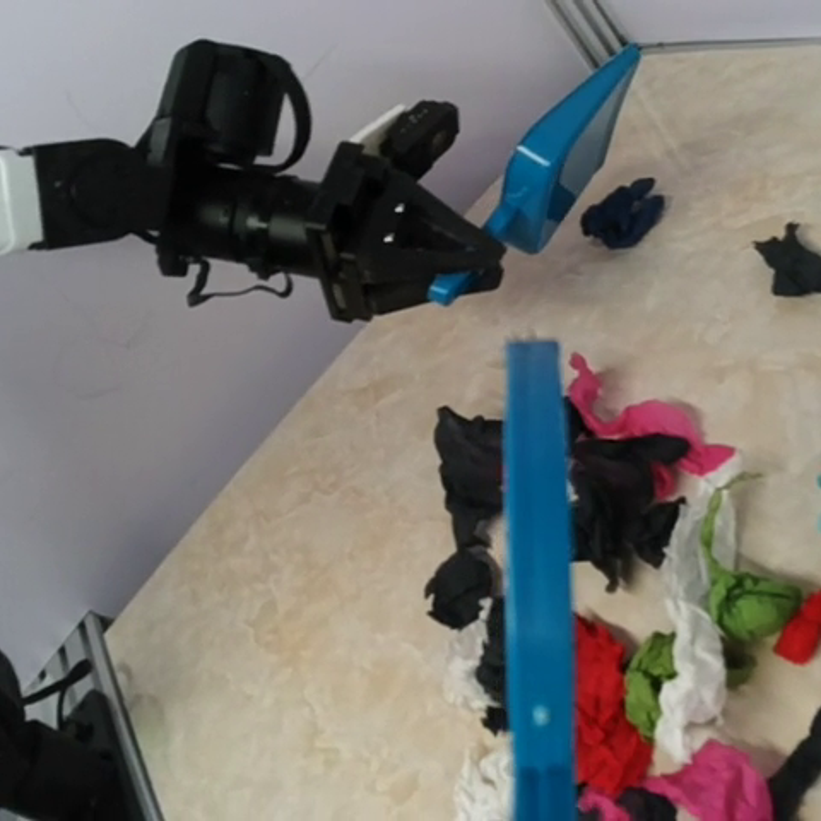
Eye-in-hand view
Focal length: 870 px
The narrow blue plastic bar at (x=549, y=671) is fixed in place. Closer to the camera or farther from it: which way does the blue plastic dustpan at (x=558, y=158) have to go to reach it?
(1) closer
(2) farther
1
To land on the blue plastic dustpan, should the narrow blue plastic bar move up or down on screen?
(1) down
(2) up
2
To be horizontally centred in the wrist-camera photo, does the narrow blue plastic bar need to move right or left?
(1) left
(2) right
1
